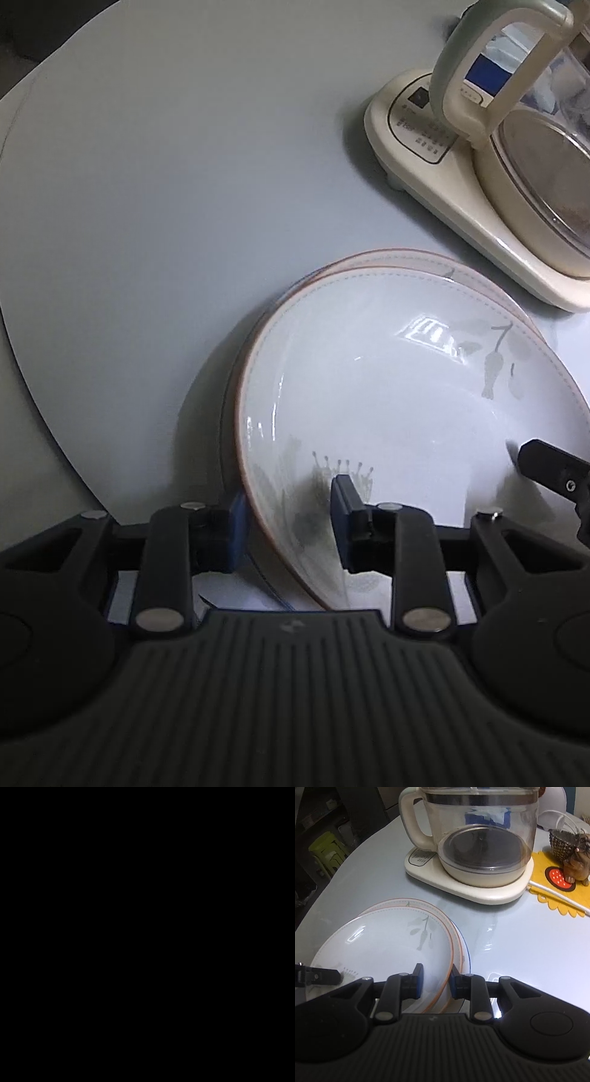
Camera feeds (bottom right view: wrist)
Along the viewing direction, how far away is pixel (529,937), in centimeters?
22.4 cm.
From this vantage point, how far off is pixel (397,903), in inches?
8.1 in.
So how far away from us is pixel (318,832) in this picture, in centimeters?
146.5 cm.
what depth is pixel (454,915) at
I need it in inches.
10.3 in.
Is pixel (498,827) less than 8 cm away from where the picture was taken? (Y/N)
N.
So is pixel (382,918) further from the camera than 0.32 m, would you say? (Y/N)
N.
